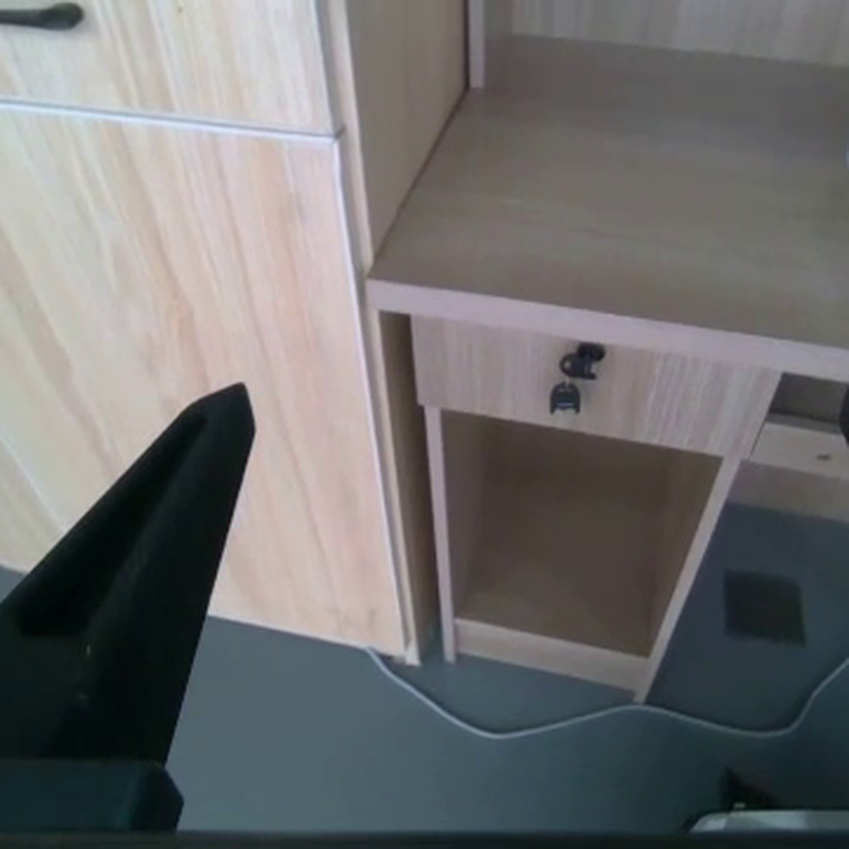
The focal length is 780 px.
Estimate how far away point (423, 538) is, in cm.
83.8
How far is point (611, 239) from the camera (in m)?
0.568
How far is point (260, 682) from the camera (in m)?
1.005
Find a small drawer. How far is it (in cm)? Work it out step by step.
Location: (663, 399)
Endpoints: (416, 358), (761, 415)
Size in pixels = sqrt((761 - 416)^2 + (415 - 358)^2) = 350 px
True size ≈ 25.8 cm
Distance from the camera = focal length * true size / size in pixels = 780 * 25.8 / 350 = 57.5 cm
